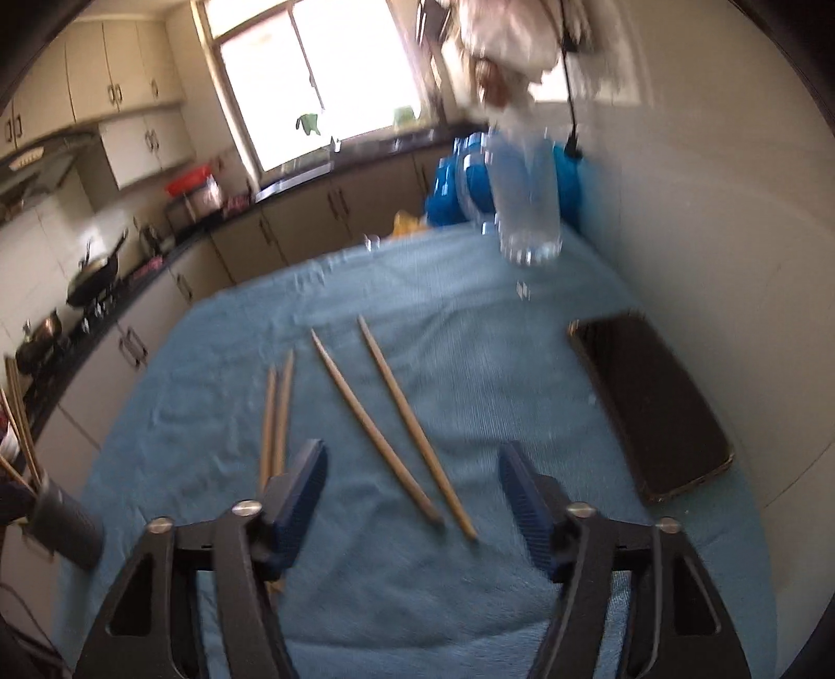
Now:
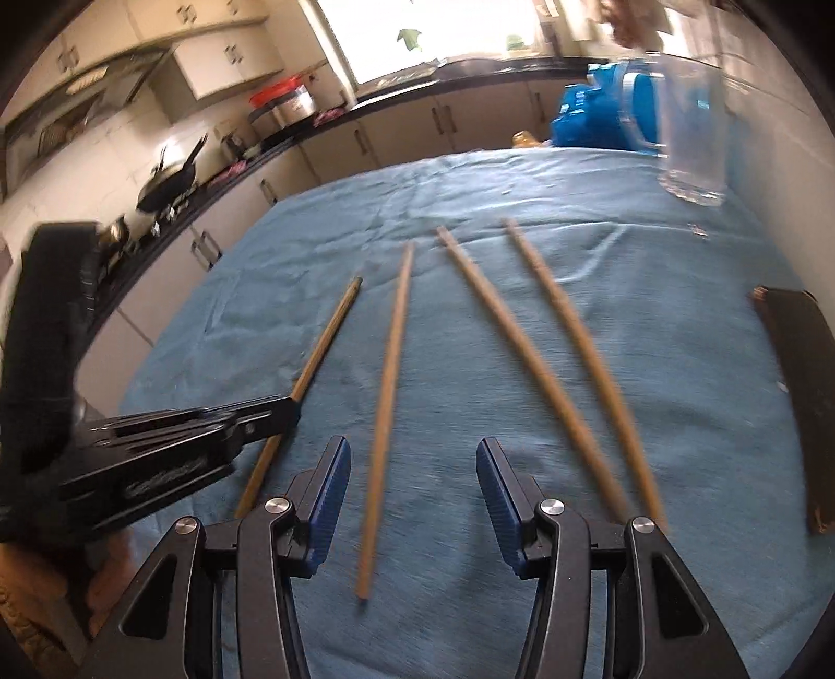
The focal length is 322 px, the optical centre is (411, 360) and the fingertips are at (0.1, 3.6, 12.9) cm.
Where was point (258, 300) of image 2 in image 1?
[187, 401]
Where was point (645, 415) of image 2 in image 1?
[452, 449]
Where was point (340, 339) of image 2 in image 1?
[250, 427]
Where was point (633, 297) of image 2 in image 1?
[451, 365]
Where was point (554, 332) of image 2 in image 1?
[386, 404]
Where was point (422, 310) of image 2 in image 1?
[302, 400]
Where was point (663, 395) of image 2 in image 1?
[468, 433]
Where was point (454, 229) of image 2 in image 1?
[325, 330]
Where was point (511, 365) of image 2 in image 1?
[357, 430]
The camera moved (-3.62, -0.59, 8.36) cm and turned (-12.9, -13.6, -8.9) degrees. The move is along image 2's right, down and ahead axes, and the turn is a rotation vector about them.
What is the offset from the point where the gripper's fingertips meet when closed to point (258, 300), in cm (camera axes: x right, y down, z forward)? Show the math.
Same point in image 1: (187, 401)
Lens distortion: too large to triangulate
Estimated depth: about 28.2 cm
Right of the camera: about -14.9 cm
Down from the camera: about -5.8 cm
Offset = (right, down, depth) - fingertips = (-14.9, -5.8, 28.2) - (0.1, 3.6, 12.9) = (-15.0, -9.4, 15.3) cm
Would the fingertips close on that exact spot? no
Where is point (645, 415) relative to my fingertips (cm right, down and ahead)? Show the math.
Same point in image 1: (452, 449)
Lens distortion: too large to triangulate
Estimated depth: about 11.4 cm
Right of the camera: about 10.4 cm
Down from the camera: about 2.5 cm
Offset = (right, down, depth) - fingertips = (10.4, 2.5, 11.4) - (0.1, 3.6, 12.9) = (10.3, -1.1, -1.5) cm
Would the fingertips close on that exact spot? no
